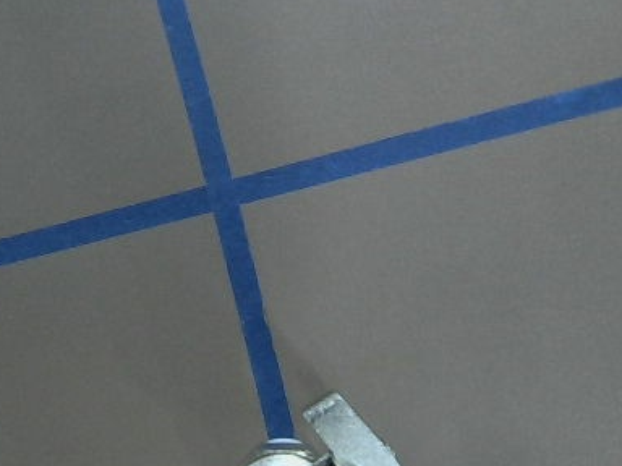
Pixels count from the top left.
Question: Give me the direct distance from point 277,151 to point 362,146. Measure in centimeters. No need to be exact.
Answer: Estimated: 3 cm.

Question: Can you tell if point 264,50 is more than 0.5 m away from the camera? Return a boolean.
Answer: False

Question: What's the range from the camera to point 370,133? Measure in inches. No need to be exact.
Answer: The camera is 11 in from point 370,133.

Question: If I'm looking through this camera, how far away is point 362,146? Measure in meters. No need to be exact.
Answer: The camera is 0.28 m from point 362,146.

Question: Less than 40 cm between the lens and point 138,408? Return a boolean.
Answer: True

